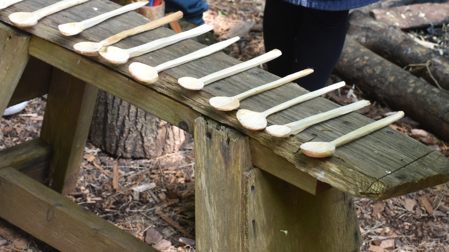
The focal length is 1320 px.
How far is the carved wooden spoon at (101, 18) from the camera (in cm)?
276.7
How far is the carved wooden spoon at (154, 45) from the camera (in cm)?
270.3
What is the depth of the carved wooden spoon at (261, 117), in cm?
255.3
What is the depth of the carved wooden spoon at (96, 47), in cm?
272.5
